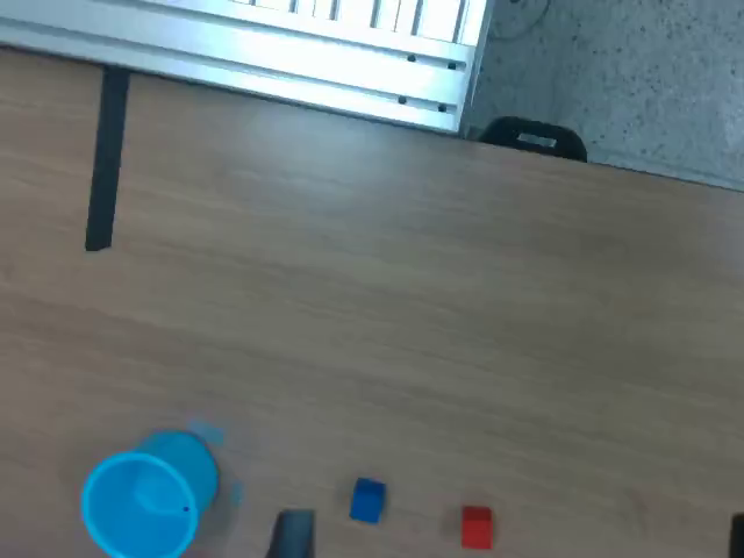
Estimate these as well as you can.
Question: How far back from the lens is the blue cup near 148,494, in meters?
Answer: 0.656m.

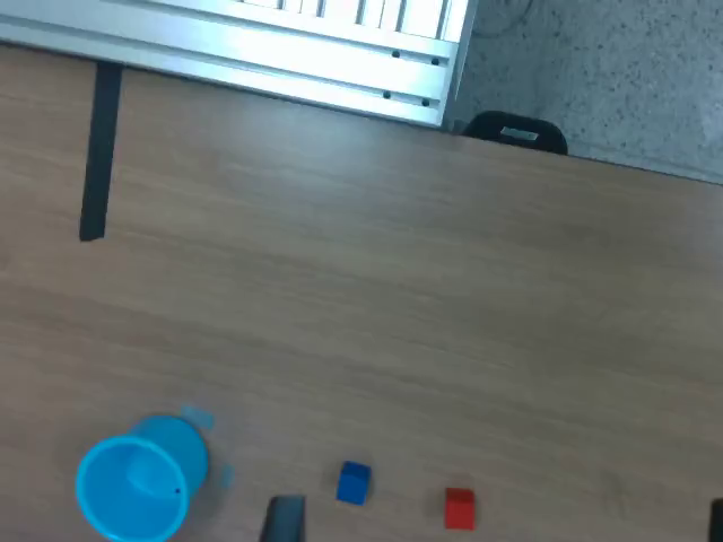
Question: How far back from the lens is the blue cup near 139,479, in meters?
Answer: 0.657m.

